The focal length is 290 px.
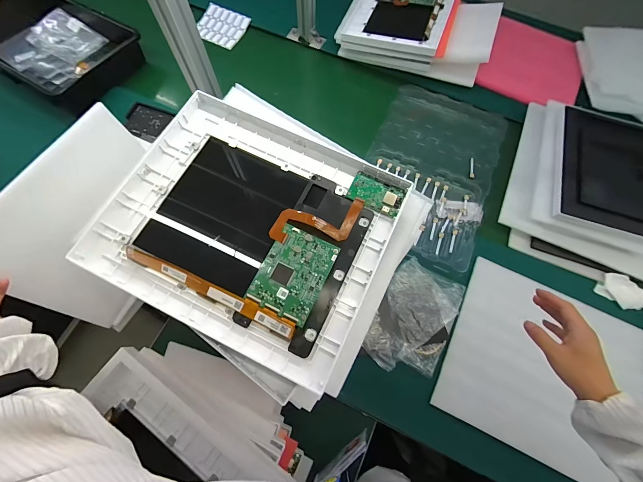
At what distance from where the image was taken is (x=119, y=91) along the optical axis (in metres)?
0.81

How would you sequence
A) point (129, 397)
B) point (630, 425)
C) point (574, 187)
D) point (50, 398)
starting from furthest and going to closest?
1. point (574, 187)
2. point (129, 397)
3. point (630, 425)
4. point (50, 398)

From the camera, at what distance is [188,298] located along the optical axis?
31.3 cm

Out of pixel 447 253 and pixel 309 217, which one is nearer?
pixel 309 217

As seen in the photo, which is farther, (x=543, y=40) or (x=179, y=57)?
(x=543, y=40)

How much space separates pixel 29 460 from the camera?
21.9cm

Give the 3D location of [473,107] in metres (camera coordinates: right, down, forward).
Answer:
(0.416, -0.367, 0.801)

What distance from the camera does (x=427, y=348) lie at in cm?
59.3

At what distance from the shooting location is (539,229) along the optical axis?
68.4cm

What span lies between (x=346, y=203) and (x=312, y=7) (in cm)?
76.0

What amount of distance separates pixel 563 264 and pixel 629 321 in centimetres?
15.7

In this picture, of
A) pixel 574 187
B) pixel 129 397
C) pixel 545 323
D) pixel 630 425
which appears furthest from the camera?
pixel 574 187

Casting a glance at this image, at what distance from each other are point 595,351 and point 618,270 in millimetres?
470

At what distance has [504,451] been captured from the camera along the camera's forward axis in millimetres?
547

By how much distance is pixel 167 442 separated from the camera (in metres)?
0.36

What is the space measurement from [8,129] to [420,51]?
1.12 metres

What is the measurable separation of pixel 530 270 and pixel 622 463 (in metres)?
0.44

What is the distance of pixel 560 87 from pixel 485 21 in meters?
0.30

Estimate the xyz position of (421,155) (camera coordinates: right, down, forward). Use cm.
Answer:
(25.7, -22.1, 75.2)

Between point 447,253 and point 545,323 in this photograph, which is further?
point 447,253

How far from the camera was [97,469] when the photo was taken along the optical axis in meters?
0.23

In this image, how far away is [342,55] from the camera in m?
0.86

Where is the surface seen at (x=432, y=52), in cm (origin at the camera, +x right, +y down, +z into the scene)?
(28.0, -47.7, 73.7)
